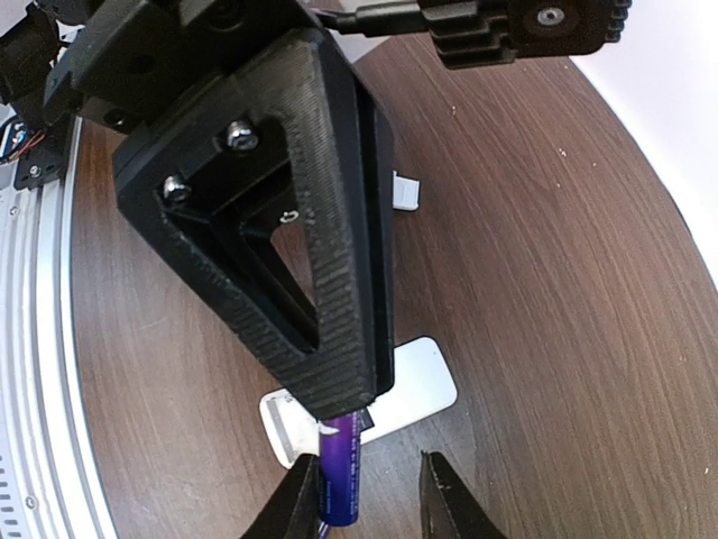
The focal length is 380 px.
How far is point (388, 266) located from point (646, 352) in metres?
0.36

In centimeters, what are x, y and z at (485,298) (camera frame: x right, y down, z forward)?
(10.1, 2.6, 30.7)

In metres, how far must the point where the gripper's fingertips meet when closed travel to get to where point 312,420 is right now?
0.16

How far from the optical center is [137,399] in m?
0.24

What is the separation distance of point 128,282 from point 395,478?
0.842 ft

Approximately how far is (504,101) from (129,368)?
1.570 feet

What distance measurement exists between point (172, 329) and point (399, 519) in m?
0.22

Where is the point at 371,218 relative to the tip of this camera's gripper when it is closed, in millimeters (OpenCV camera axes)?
(0, -67, 2)

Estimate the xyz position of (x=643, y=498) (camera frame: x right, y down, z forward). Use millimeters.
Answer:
(266, 220, 248)

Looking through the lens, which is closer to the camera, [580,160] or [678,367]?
[678,367]

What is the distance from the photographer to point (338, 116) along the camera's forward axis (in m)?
0.07

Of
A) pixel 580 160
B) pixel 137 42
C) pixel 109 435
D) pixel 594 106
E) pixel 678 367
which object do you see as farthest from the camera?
pixel 594 106

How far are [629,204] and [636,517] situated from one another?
0.35 m

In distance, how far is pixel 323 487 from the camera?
0.08 metres

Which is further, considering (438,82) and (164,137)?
(438,82)

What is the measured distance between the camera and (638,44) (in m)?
0.40

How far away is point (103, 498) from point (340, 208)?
0.964ft

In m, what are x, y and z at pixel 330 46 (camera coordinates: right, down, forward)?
(-0.007, -0.047, 0.072)

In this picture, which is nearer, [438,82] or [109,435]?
[109,435]

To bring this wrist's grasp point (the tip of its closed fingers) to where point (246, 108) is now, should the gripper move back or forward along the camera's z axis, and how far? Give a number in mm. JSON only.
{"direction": "back", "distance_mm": 20}

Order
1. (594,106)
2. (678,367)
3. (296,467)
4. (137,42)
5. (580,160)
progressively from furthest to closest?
(594,106), (580,160), (678,367), (296,467), (137,42)

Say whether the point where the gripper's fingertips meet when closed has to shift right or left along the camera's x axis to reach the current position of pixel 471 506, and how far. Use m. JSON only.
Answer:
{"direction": "right", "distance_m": 0.020}

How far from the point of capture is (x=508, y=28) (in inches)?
3.20

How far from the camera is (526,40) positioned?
0.281 ft

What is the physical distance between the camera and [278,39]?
0.222 feet

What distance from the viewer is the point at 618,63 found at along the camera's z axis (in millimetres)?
443

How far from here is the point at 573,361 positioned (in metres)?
0.29
